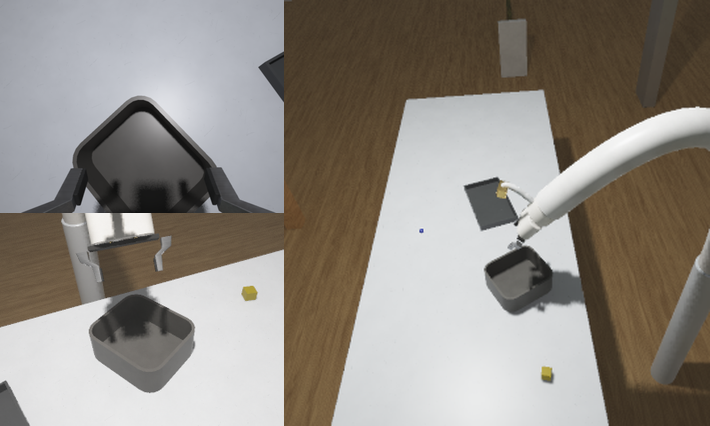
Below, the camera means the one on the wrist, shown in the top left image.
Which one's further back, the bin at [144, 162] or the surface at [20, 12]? The surface at [20, 12], it's more distant.
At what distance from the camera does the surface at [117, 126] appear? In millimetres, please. Roughly 318 millimetres.
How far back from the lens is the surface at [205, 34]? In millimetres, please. Looks like 334 millimetres.
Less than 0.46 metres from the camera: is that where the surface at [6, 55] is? yep
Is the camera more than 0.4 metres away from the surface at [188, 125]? nope
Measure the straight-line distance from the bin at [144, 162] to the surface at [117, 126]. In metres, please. They're about 0.070 metres apart.
